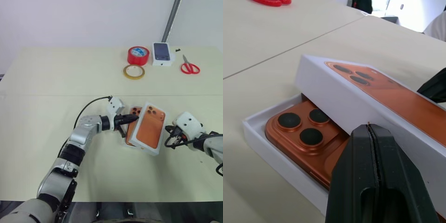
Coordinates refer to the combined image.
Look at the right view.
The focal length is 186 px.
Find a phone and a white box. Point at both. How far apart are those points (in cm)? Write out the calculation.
Phone: pixel (305, 136), depth ≈ 11.2 cm
White box: pixel (270, 146), depth ≈ 11.3 cm
Difference across the image ≈ 2.3 cm
Depth difference = 11.3 - 11.2 = 0.1 cm
Straight-line distance = √(difference across the image² + depth difference²) = √(2.3² + 0.1²) = 2.3 cm
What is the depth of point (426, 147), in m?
0.087
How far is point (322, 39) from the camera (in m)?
0.345
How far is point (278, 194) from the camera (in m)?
0.111
